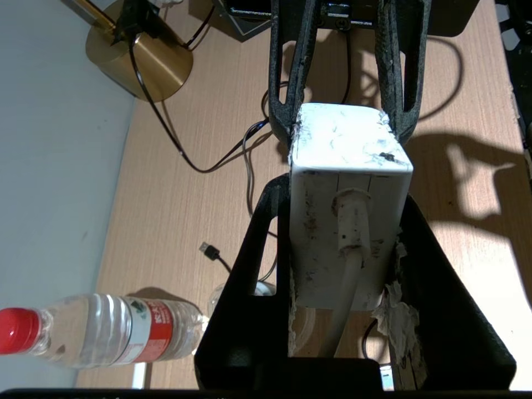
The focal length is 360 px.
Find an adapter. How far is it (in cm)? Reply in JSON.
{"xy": [347, 222], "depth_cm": 8.3}
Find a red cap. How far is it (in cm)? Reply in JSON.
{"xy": [11, 331], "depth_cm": 27.2}
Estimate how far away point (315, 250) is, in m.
0.098
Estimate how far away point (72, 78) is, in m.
0.545
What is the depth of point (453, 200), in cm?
37.9
